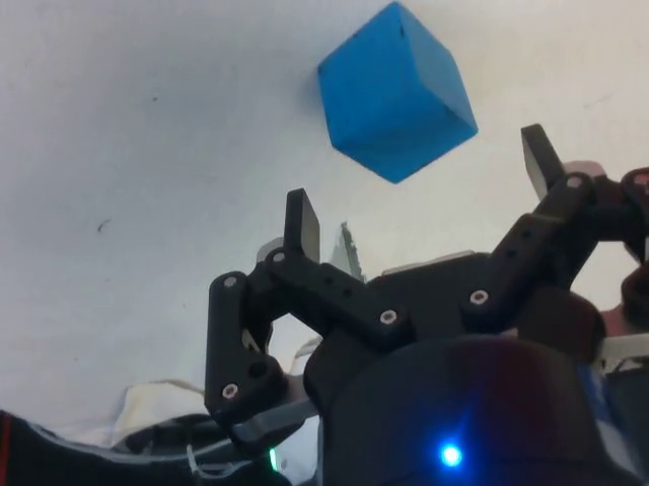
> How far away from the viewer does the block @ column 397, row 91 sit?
0.253m
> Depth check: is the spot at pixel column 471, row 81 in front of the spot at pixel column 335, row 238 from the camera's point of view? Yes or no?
yes
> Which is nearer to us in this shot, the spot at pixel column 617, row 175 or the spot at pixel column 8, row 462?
the spot at pixel column 617, row 175
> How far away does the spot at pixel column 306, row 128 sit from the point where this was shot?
0.335m
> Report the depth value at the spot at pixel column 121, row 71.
0.286m
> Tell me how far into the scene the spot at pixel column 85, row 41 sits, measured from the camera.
0.269m
